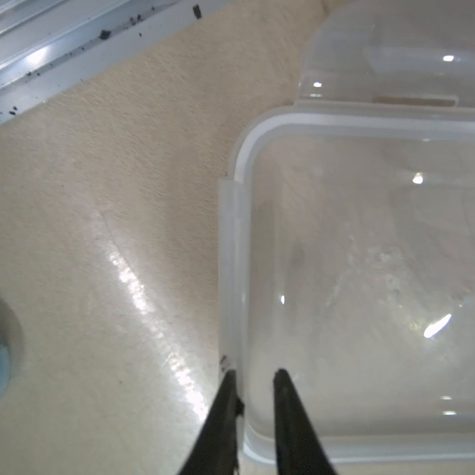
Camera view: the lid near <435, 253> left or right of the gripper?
right
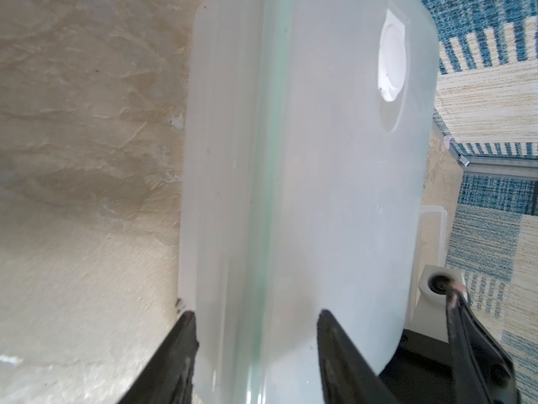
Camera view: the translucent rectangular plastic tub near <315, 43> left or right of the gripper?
right
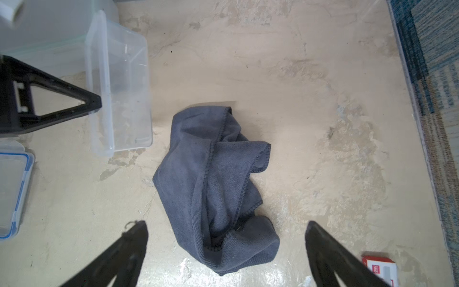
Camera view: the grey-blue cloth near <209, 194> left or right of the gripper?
left
